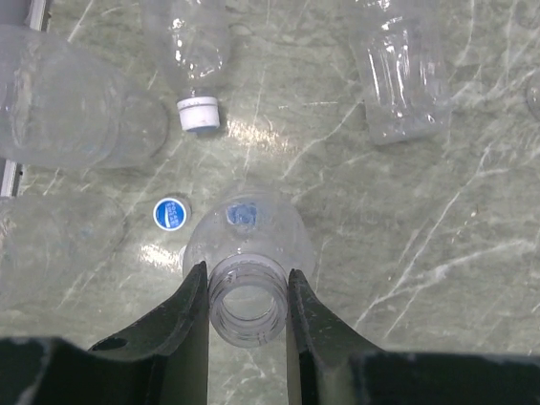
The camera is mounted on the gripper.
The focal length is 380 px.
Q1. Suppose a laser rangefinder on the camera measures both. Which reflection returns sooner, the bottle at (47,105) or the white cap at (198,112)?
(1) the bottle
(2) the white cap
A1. (1) the bottle

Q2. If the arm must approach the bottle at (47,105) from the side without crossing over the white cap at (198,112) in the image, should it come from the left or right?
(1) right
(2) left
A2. (2) left

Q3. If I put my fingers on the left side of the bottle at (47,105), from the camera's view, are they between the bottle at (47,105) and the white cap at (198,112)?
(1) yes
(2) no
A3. (2) no

